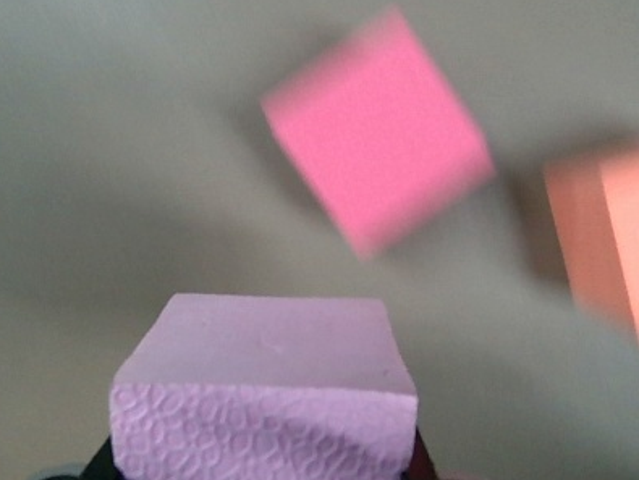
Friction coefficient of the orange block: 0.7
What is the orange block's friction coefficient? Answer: The orange block's friction coefficient is 0.7.
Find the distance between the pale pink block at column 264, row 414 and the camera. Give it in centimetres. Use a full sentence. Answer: Seen from the camera, the pale pink block at column 264, row 414 lies at a depth of 11.8 cm.
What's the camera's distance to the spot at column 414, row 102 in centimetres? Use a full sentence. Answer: The camera is separated from the spot at column 414, row 102 by 22.1 cm.
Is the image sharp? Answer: No, much of it is blurred, though the nearest block is fairly clear.
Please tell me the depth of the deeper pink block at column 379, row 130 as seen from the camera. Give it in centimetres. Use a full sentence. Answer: The deeper pink block at column 379, row 130 sits 22.3 cm from the camera.
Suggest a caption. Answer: Three colourful blocks over a plain grey surface.
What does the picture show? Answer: A lilac block with a bumpy textured side sits at the bottom edge, with a bright pink block and a partly visible orange block beyond it on a grey surface.
